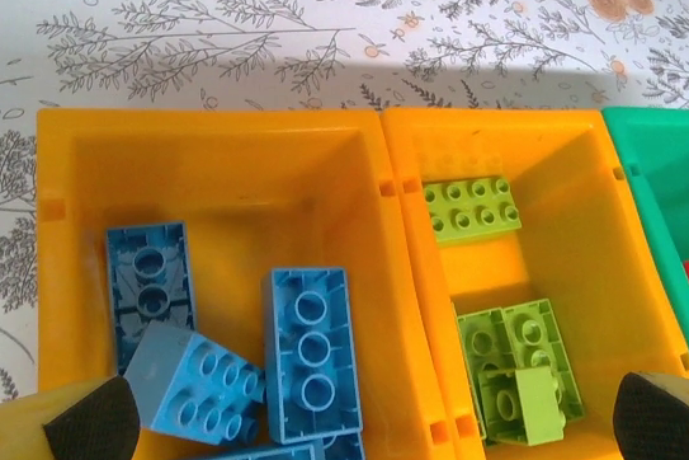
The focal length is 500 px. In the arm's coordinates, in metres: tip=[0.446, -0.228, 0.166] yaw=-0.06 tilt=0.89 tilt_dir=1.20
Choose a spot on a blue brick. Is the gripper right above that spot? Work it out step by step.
Blue brick: pixel (314, 402)
Where the gripper would land: (280, 410)
Error right in the picture: about 0.013 m
Error up in the picture: about 0.003 m
Picture right, in the arm's axes = (cos(yaw), sin(yaw)) = (cos(-0.06), sin(-0.06)) = (0.998, -0.060)
Picture up, in the arm's axes = (-sin(yaw), cos(yaw)) = (0.060, 0.998)
Move = error right * picture right + error up * picture up = 0.013 * (0.998, -0.060) + 0.003 * (0.060, 0.998) = (0.013, 0.002) m
New position = tip + move = (0.446, -0.228) + (0.013, 0.002) = (0.459, -0.226) m
Length of the move = sqrt(0.013^2 + 0.002^2) = 0.013 m
Lined up (within 0.02 m)? 0.013 < 0.02, so yes
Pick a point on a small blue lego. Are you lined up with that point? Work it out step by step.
Small blue lego: pixel (198, 392)
Where the gripper would land: (280, 410)
Error right in the picture: about -0.029 m
Error up in the picture: about 0.005 m
Picture right, in the arm's axes = (cos(yaw), sin(yaw)) = (cos(-0.06), sin(-0.06)) = (0.998, -0.060)
Picture up, in the arm's axes = (-sin(yaw), cos(yaw)) = (0.060, 0.998)
Move = error right * picture right + error up * picture up = -0.029 * (0.998, -0.060) + 0.005 * (0.060, 0.998) = (-0.029, 0.007) m
New position = tip + move = (0.446, -0.228) + (-0.029, 0.007) = (0.417, -0.221) m
Length of the move = sqrt((-0.029)^2 + 0.007^2) = 0.030 m
Lined up (within 0.02 m)? 0.030 >= 0.02, so no
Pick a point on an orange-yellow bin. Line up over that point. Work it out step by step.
Orange-yellow bin: pixel (579, 254)
Where the gripper would land: (280, 410)
Error right in the picture: about 0.148 m
Error up in the picture: about 0.072 m
Picture right, in the arm's axes = (cos(yaw), sin(yaw)) = (cos(-0.06), sin(-0.06)) = (0.998, -0.060)
Picture up, in the arm's axes = (-sin(yaw), cos(yaw)) = (0.060, 0.998)
Move = error right * picture right + error up * picture up = 0.148 * (0.998, -0.060) + 0.072 * (0.060, 0.998) = (0.152, 0.063) m
New position = tip + move = (0.446, -0.228) + (0.152, 0.063) = (0.598, -0.165) m
Length of the move = sqrt(0.152^2 + 0.063^2) = 0.165 m
Lined up to begin with (within 0.02 m)? 0.165 >= 0.02, so no
